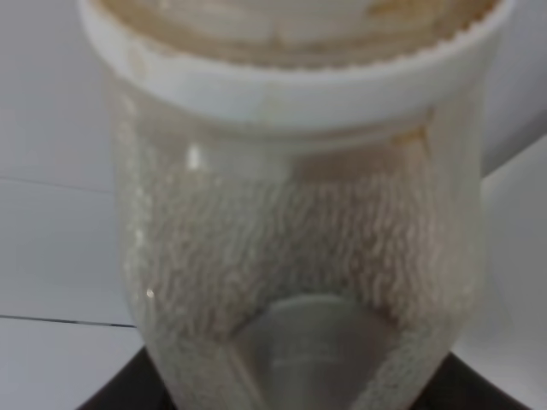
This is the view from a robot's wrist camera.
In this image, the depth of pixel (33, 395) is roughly 0.48 metres.
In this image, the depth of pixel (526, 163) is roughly 0.27 metres.
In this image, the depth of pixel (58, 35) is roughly 0.25 metres.
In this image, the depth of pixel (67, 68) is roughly 0.27 metres.
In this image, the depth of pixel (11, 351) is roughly 0.48 metres.
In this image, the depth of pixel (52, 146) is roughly 0.32 metres.
